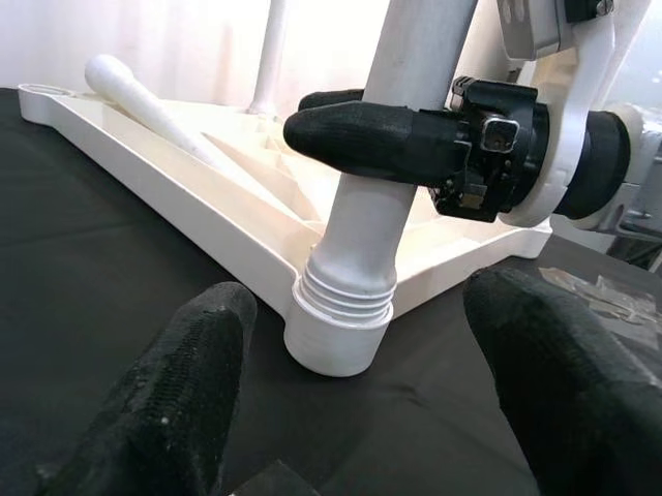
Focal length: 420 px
Depth estimate for the point at (549, 318), please.
A: 2.1 cm B: 3.8 cm C: 7.1 cm D: 1.1 cm
Answer: C: 7.1 cm
For my depth test, please say which of the point at (481, 214) and the point at (504, 326) is the farther object.
A: the point at (504, 326) B: the point at (481, 214)
Answer: B: the point at (481, 214)
Range to the point at (582, 42)?
A: 15.0 cm B: 32.8 cm C: 156.7 cm D: 71.7 cm
Answer: A: 15.0 cm
Depth of the point at (551, 96) from the viewer?
A: 16.7 cm B: 8.9 cm
Answer: A: 16.7 cm
Which one is closer to the lens, the point at (392, 111) or the point at (318, 267), in this image?
A: the point at (318, 267) B: the point at (392, 111)
Answer: B: the point at (392, 111)
How far is the point at (318, 267) to the point at (582, 42)?
A: 25.9 cm B: 14.2 cm
Answer: B: 14.2 cm
